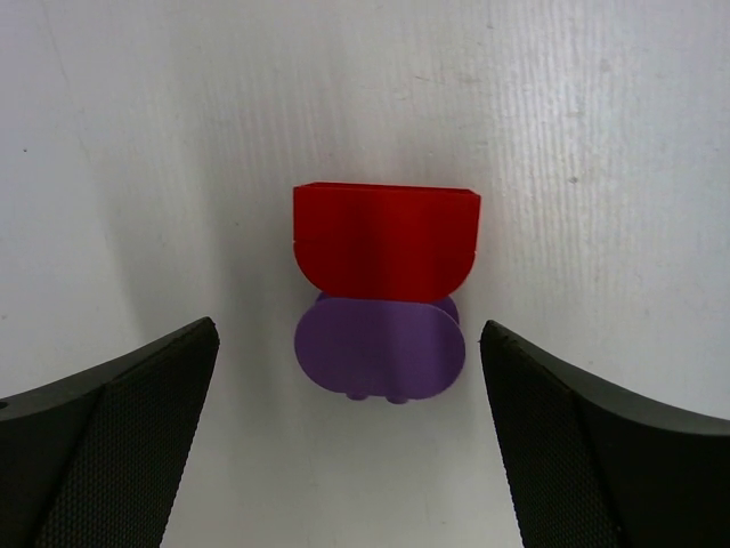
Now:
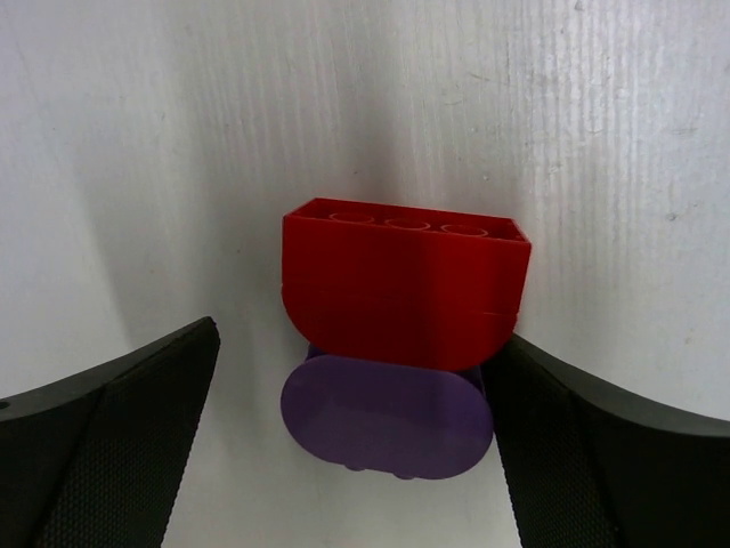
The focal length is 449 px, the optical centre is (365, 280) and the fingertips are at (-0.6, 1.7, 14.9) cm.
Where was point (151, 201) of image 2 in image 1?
[165, 188]
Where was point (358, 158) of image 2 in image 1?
[332, 144]
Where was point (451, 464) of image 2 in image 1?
[436, 382]
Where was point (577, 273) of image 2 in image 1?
[507, 228]
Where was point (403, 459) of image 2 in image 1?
[395, 384]
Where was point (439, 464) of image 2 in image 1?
[426, 383]
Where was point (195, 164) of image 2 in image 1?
[202, 155]
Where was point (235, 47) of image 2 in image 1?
[234, 60]
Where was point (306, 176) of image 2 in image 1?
[291, 161]
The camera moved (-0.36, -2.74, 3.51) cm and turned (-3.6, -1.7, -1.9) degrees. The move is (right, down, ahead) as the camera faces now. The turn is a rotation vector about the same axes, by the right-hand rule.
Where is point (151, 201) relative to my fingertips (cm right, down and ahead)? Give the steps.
Match in image 1: (165, 188)
Lens distortion: small
Corrected for the turn = (165, 188) rotated by (3.6, 1.7, 1.9) degrees = (181, 153)
Shift in y = 153 - 201 = -48 px
Pixels from centre = 153 - 280 = -127 px
Depth = (focal length * move down - pixels from centre * move ahead) / shift = (449 * (-2.74) - (-127) * 3.51) / (-48) = (-1230.26 - (-445.77)) / (-48) = -784.49 / (-48) = 16.3 cm
Right of the camera = (x - centre x) * depth / focal length = (151 - 365) * 16.3 / 449 = -7.8 cm
Down from the camera = (y - centre y) * depth / focal length = (201 - 280) * 16.3 / 449 = -2.9 cm
From the fingertips = (right, down, depth) - fingertips = (-7.8, -2.9, 16.3) - (-0.6, 1.7, 14.9) = (-7.2, -4.6, 1.4) cm
If I closed now, would that point be between the fingertips? no
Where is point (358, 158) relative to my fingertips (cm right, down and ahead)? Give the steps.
Match in image 1: (332, 144)
Lens distortion: small
Corrected for the turn = (332, 144) rotated by (3.6, 1.7, 1.9) degrees = (350, 112)
Shift in y = 112 - 158 = -46 px
Pixels from centre = 112 - 280 = -168 px
Depth = (focal length * move down - pixels from centre * move ahead) / shift = (449 * (-2.74) - (-168) * 3.51) / (-46) = (-1230.26 - (-589.68)) / (-46) = -640.58 / (-46) = 13.9 cm
Right of the camera = (x - centre x) * depth / focal length = (358 - 365) * 13.9 / 449 = -0.2 cm
Down from the camera = (y - centre y) * depth / focal length = (158 - 280) * 13.9 / 449 = -3.8 cm
From the fingertips = (right, down, depth) - fingertips = (-0.2, -3.8, 13.9) - (-0.6, 1.7, 14.9) = (0.4, -5.5, -1.0) cm
If I closed now, would that point be between the fingertips? no
